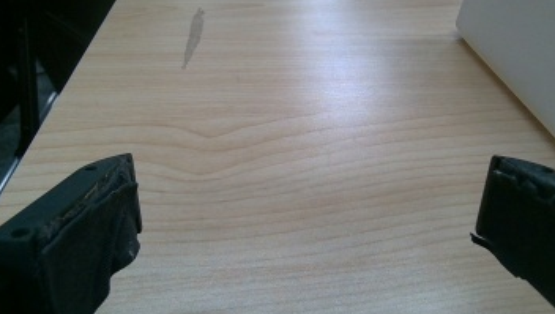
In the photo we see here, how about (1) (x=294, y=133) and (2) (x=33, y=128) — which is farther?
(2) (x=33, y=128)

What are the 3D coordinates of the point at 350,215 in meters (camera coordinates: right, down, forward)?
(0.031, 0.025, 0.144)

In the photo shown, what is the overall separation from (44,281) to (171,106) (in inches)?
5.83

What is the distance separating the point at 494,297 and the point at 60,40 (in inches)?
52.44

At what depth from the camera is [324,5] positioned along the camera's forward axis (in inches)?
11.57

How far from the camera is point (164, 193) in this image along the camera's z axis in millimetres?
150

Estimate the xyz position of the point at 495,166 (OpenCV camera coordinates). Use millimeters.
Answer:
(55, 2, 86)

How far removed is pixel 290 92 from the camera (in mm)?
205

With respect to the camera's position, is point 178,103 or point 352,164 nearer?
point 352,164

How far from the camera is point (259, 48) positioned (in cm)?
24.1

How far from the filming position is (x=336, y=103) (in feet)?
0.649

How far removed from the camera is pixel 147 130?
17.9 centimetres

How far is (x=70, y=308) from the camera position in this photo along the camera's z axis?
0.201ft

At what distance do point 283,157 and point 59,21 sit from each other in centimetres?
120.9

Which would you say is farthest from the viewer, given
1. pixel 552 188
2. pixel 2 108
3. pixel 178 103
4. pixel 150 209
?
pixel 2 108

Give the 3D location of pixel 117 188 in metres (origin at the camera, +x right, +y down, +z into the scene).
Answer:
(-0.036, 0.007, 0.077)

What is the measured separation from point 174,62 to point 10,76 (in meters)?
1.100

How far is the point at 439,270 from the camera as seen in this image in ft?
0.417

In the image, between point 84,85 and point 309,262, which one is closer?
point 309,262

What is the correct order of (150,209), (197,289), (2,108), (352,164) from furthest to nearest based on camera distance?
(2,108), (352,164), (150,209), (197,289)

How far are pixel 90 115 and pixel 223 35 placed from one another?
11.4 cm

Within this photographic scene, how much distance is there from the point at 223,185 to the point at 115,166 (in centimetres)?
7.8

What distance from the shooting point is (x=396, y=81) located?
214mm
